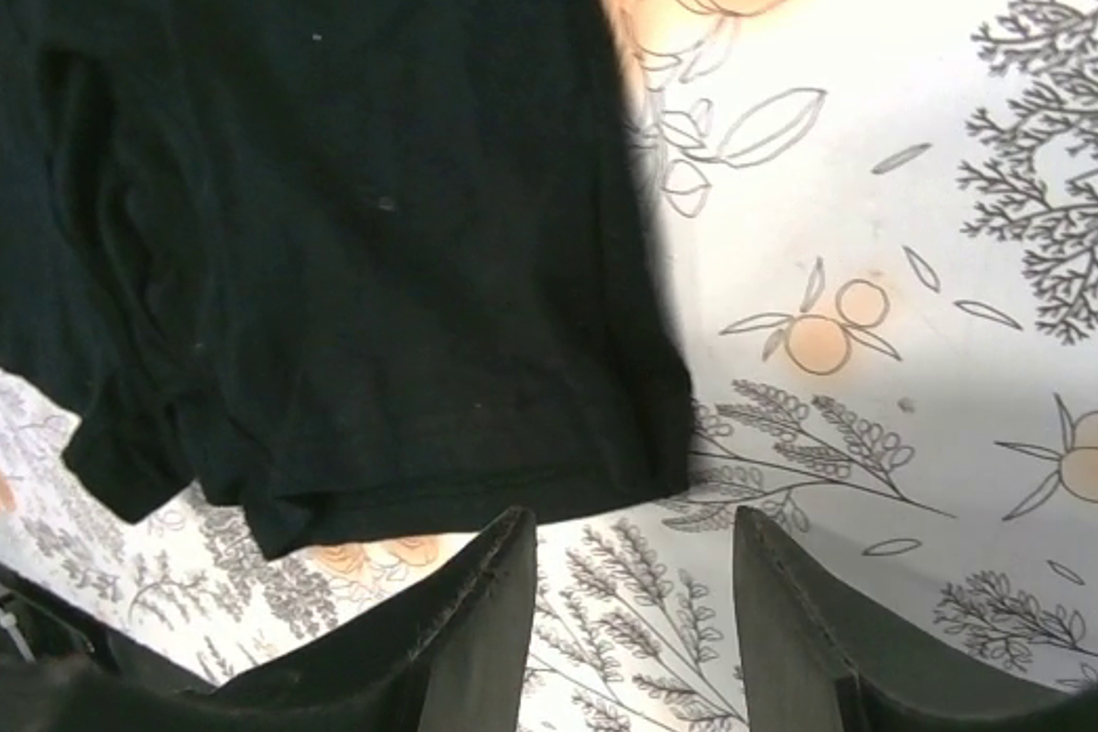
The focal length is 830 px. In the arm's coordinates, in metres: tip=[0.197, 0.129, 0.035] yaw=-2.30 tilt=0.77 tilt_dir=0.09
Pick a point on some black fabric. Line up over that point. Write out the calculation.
Black fabric: at (330, 212)
Where the gripper would land: (699, 484)
Gap right in the image ~ -0.099 m
Gap up in the image ~ 0.047 m
Image right, in the arm's axes = (cos(yaw), sin(yaw)) = (cos(-2.30), sin(-2.30)) = (-0.666, -0.746)
Image up, in the arm's axes = (-sin(yaw), cos(yaw)) = (0.746, -0.666)
Move = gap right * image right + gap up * image up = -0.099 * (-0.666, -0.746) + 0.047 * (0.746, -0.666) = (0.101, 0.043) m
New position = tip + move = (0.197, 0.129) + (0.101, 0.043) = (0.298, 0.172) m
Distance to move = sqrt(0.101**2 + 0.043**2) = 0.110 m
Lined up to begin with (within 0.02 m)? 0.110 >= 0.02, so no
